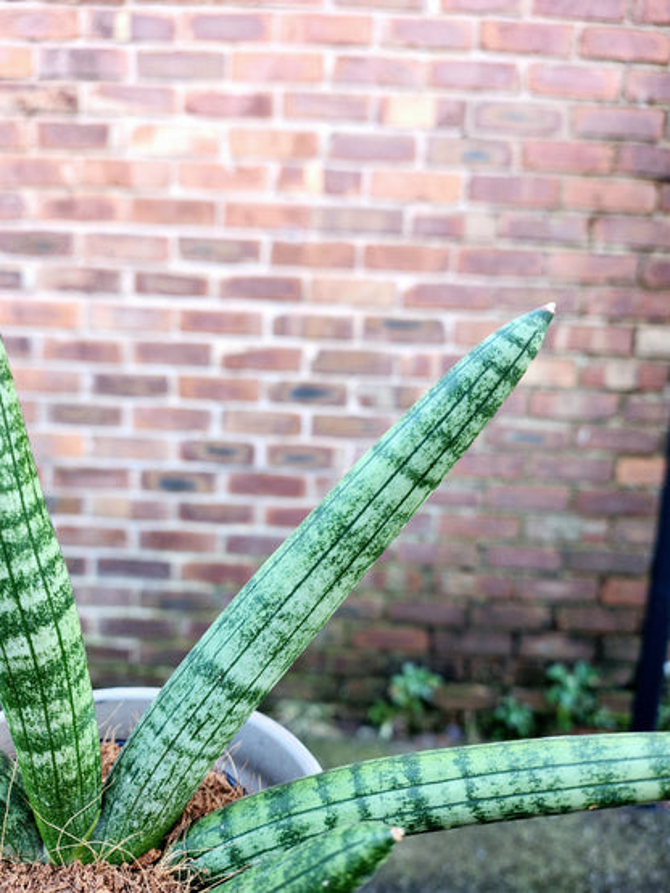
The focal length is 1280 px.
| the brick @ (574, 81) depth (from camera) (feet) | 9.4 |
| camera range to the small green weed @ (406, 702) (feet) | 10.6 |
| depth at point (60, 28) (feet) | 9.4 |
| camera range to point (530, 644) (feet) | 10.6 |
| point (305, 419) camera depth (feet) | 10.1 |
| point (537, 197) distance from lens (feet) | 9.6 |
